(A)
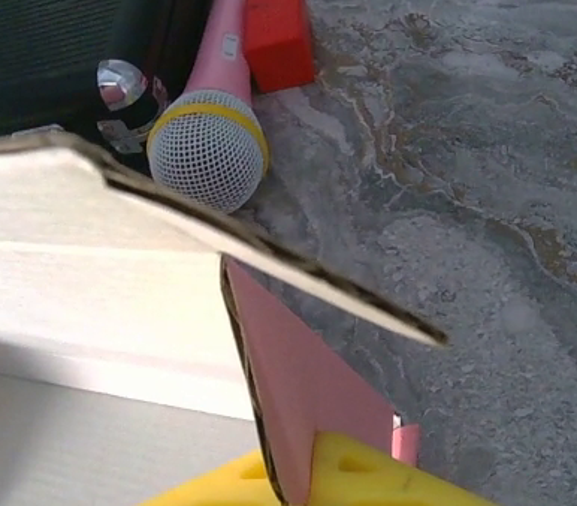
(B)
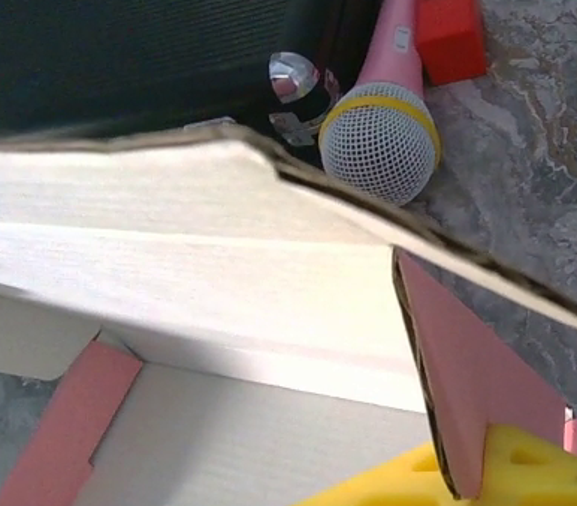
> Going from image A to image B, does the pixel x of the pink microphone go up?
yes
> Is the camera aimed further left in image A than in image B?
no
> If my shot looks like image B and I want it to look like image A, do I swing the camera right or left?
right
